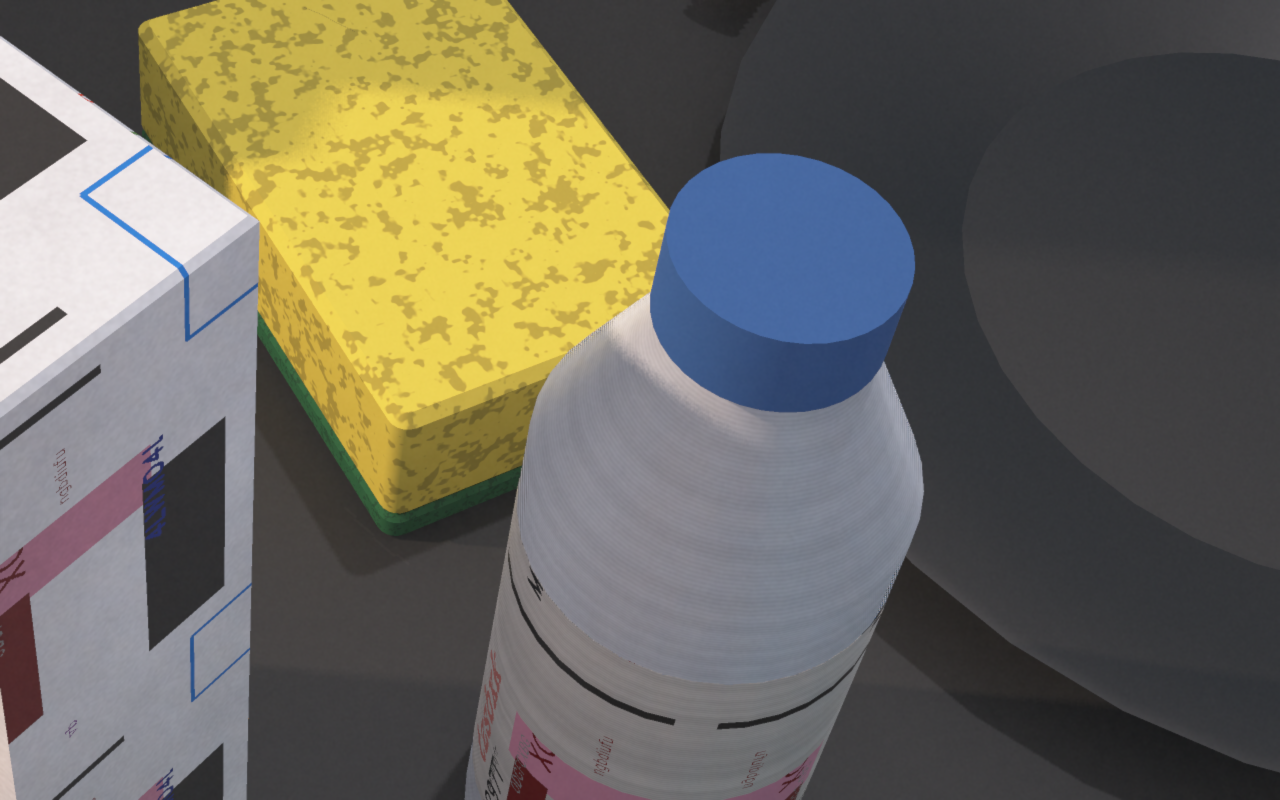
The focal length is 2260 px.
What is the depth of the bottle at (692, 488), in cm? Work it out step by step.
Physical span ≈ 5.2 cm
Endpoints: (523, 458), (915, 528)
Span in pixels = √((915 - 523)² + (528 - 458)²) = 398 px
Distance from the camera = focal length · physical span / span in pixels = 2260 · 5.2 / 398 = 29.5 cm
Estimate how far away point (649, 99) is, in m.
0.479
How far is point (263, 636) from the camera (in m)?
0.385
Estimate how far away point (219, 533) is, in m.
0.250
